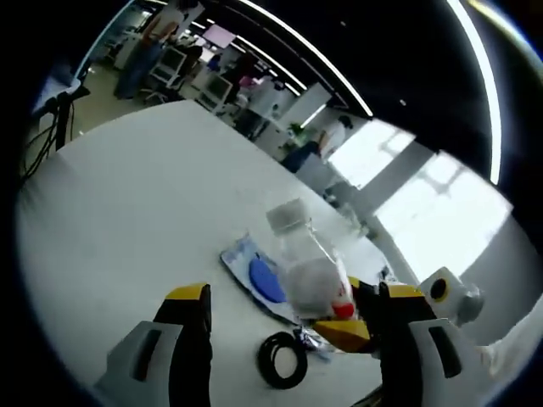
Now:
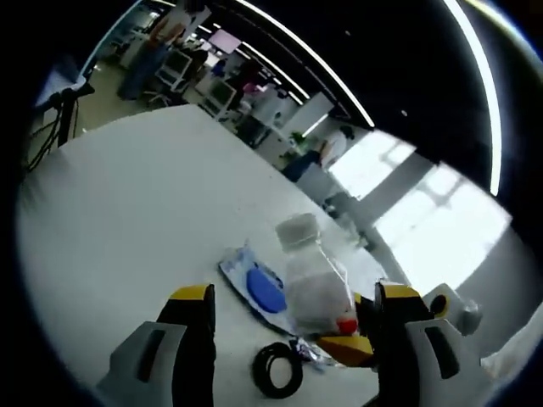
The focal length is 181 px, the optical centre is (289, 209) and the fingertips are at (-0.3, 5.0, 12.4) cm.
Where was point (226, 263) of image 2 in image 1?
[227, 254]
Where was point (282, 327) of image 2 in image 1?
[285, 317]
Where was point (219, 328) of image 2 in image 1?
[217, 324]
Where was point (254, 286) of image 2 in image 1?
[256, 276]
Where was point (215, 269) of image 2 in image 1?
[216, 260]
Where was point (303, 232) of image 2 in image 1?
[289, 218]
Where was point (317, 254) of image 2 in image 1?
[308, 239]
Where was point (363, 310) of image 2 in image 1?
[361, 296]
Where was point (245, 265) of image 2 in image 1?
[247, 256]
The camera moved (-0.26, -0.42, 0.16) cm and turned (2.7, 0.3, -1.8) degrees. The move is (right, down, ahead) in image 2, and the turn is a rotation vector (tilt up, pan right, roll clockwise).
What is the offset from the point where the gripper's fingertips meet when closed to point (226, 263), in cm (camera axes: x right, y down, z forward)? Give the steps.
In image 1: (227, 254)
Lens distortion: small
Corrected for the turn = (227, 254) rotated by (-2.7, -0.3, 1.8) degrees = (224, 261)
Parallax in x = 224 - 226 = -2 px, too small to triangulate
Estimated depth ≈ 30.4 cm
Right of the camera ≈ -11.6 cm
Down from the camera ≈ 9.8 cm
From the fingertips = (right, down, depth) - fingertips = (-11.6, 9.8, 30.4) - (-0.3, 5.0, 12.4) = (-11.3, 4.8, 18.0) cm
Between the fingers? no
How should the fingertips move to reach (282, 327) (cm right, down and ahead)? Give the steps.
In image 1: (285, 317)
Lens distortion: too large to triangulate
Estimated depth ≈ 28.4 cm
Right of the camera ≈ -1.5 cm
Down from the camera ≈ 22.1 cm
From the fingertips = (right, down, depth) - fingertips = (-1.5, 22.1, 28.4) - (-0.3, 5.0, 12.4) = (-1.2, 17.1, 16.0) cm
Between the fingers? no
